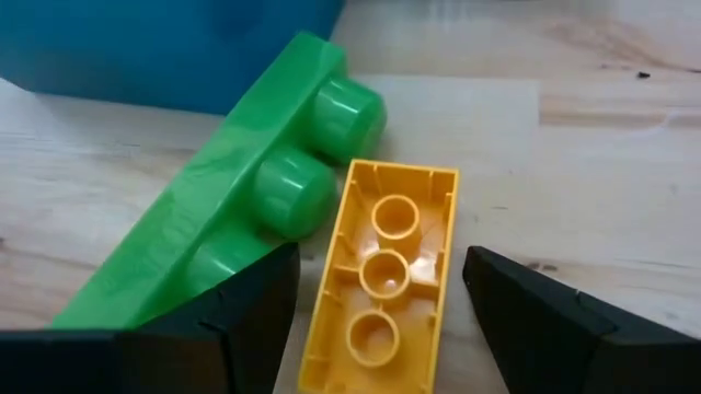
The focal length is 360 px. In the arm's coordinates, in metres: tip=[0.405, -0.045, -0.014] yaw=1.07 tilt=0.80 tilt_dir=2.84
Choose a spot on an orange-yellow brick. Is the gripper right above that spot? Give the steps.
Orange-yellow brick: at (378, 275)
Spot straight below the gripper: (385, 258)
Gap right in the image ≈ -0.001 m
Gap up in the image ≈ -0.007 m
Image right, in the arm's axes = (cos(yaw), sin(yaw)) = (cos(1.07), sin(1.07)) = (0.480, 0.877)
Image up, in the arm's axes = (-sin(yaw), cos(yaw)) = (-0.877, 0.480)
Move = gap right × image right + gap up × image up = -0.001 × (0.480, 0.877) + (-0.007) × (-0.877, 0.480) = (0.006, -0.004) m
Goal = tip + move = (0.405, -0.045) + (0.006, -0.004) = (0.411, -0.049) m
Distance to move = √(0.006² + (-0.004)²) = 0.007 m
Lined up (within 0.02 m)? 0.007 < 0.02, so yes
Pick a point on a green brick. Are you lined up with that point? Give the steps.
Green brick: at (236, 197)
Spot straight below the gripper: (385, 258)
Gap right in the image ≈ -0.036 m
Gap up in the image ≈ 0.012 m
Image right, in the arm's axes = (cos(yaw), sin(yaw)) = (cos(1.07), sin(1.07)) = (0.480, 0.877)
Image up, in the arm's axes = (-sin(yaw), cos(yaw)) = (-0.877, 0.480)
Move = gap right × image right + gap up × image up = -0.036 × (0.480, 0.877) + 0.012 × (-0.877, 0.480) = (-0.028, -0.026) m
Goal = tip + move = (0.405, -0.045) + (-0.028, -0.026) = (0.377, -0.071) m
Distance to move = √((-0.028)² + (-0.026)²) = 0.038 m
Lined up (within 0.02 m)? 0.038 ≥ 0.02, so no
